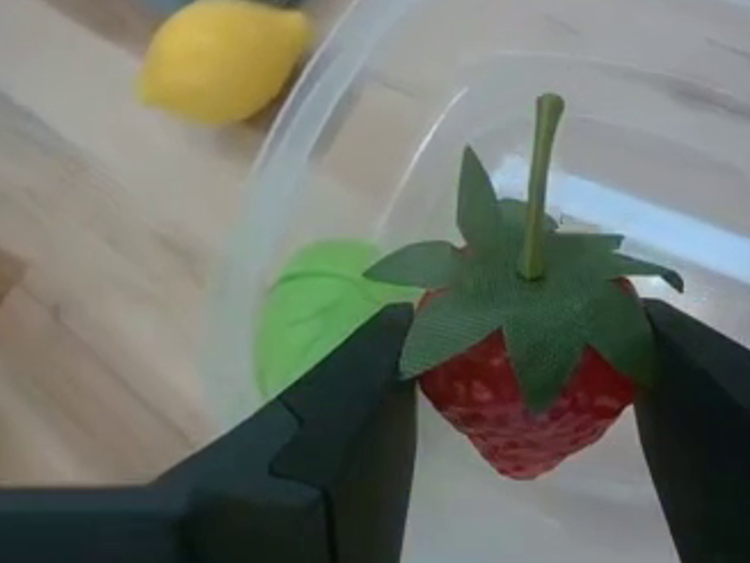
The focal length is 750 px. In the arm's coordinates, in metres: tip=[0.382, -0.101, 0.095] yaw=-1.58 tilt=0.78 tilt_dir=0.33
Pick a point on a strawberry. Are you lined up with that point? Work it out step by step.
Strawberry: pixel (524, 360)
Where the gripper would land if it went straight down: (524, 326)
Offset right in the picture ≈ 0.003 m
Offset up in the picture ≈ -0.007 m
Picture right, in the arm's axes = (cos(yaw), sin(yaw)) = (cos(-1.58), sin(-1.58)) = (-0.009, -1.000)
Picture up, in the arm's axes = (-sin(yaw), cos(yaw)) = (1.000, -0.009)
Move = offset right × picture right + offset up × picture up = 0.003 × (-0.009, -1.000) + (-0.007) × (1.000, -0.009) = (-0.007, -0.003) m
New position = tip + move = (0.382, -0.101) + (-0.007, -0.003) = (0.375, -0.104) m
Length of the move = √((-0.007)² + (-0.003)²) = 0.008 m
Lined up (within 0.02 m)? 0.008 < 0.02, so yes
